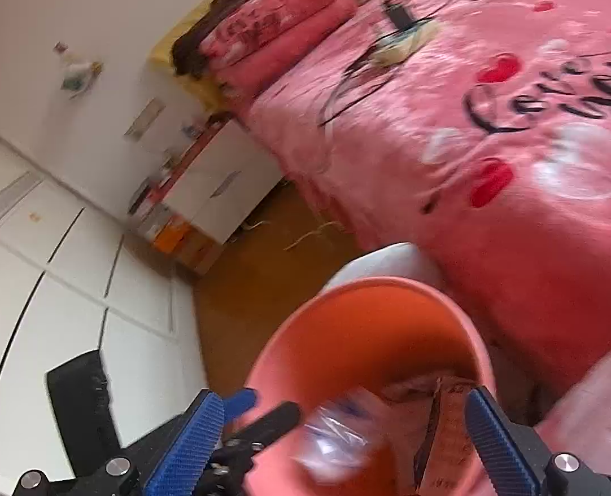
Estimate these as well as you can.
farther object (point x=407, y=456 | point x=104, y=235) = point x=104, y=235
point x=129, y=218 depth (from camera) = 75 inches
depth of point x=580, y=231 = 7 inches
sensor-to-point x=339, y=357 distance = 13 inches
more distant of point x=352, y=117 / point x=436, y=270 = point x=352, y=117
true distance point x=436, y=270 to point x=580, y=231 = 7 inches
